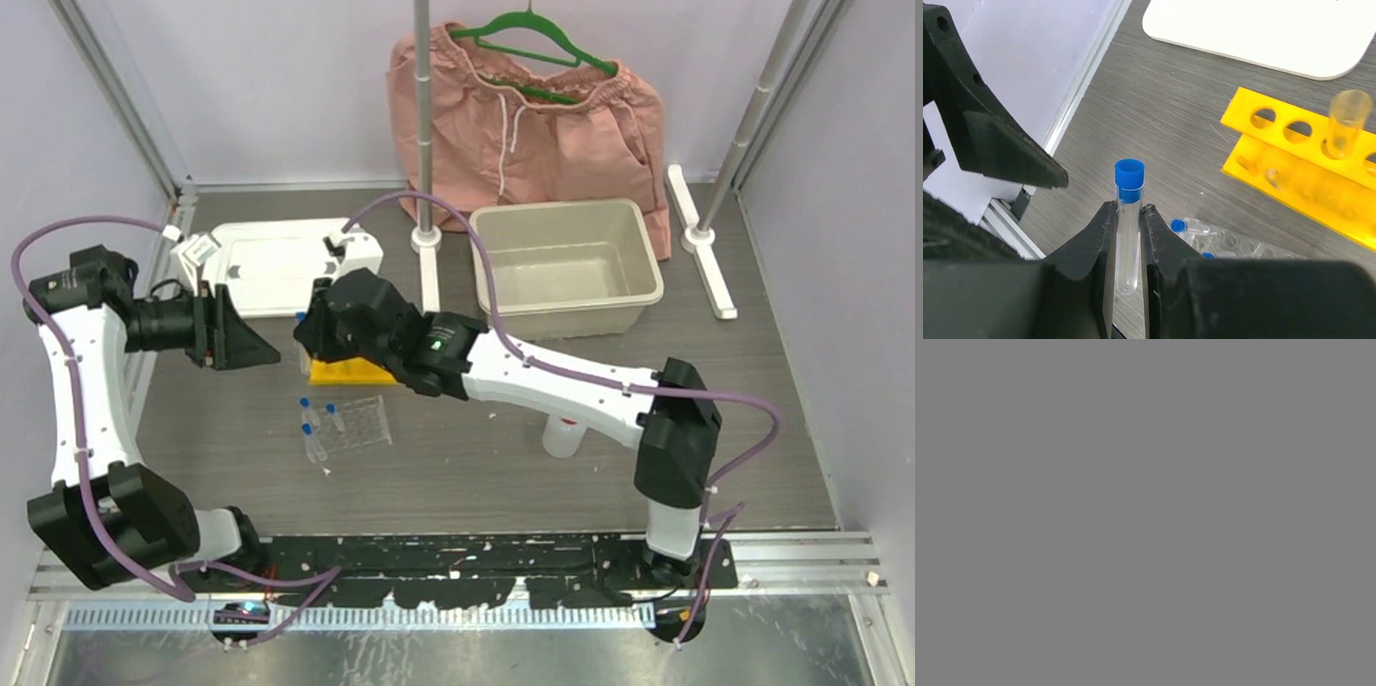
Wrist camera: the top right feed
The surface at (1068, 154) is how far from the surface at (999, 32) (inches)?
8.4 in
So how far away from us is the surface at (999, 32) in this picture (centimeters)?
45.9 cm
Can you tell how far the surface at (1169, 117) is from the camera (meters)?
0.434 m
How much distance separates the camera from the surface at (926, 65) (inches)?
6.2 in
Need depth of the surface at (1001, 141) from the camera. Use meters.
0.178 m
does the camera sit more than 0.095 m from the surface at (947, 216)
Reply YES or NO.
YES
